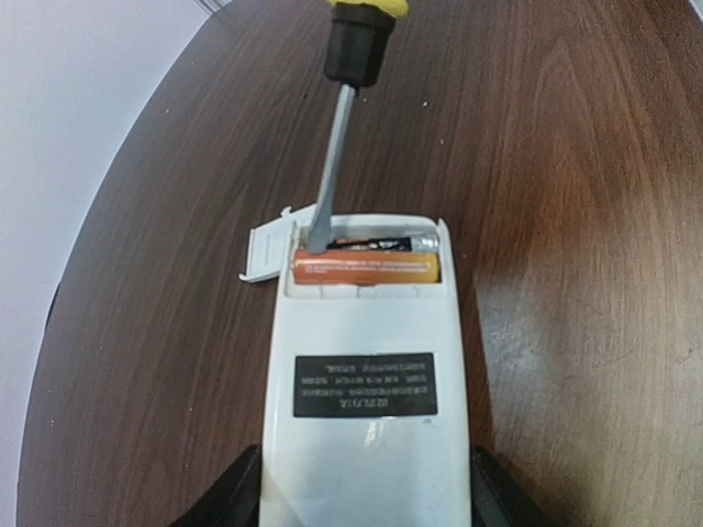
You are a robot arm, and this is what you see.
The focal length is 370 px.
Query: From where this photo was taken, how far away is pixel (x=283, y=222), in inches?
Result: The depth is 7.4 inches.
Query: Could you estimate how far pixel (x=121, y=108) is from the camera, in inches?
Result: 19.8 inches.
Query: So how far away from us is pixel (x=80, y=44) in this picture, in inches?
Result: Depth: 16.5 inches.
Query: Distance of pixel (x=76, y=302) from the lens, in inches?
Result: 13.8 inches, roughly.
Query: Farther one, pixel (x=328, y=305) or pixel (x=434, y=147)?
Result: Pixel (x=434, y=147) is more distant.
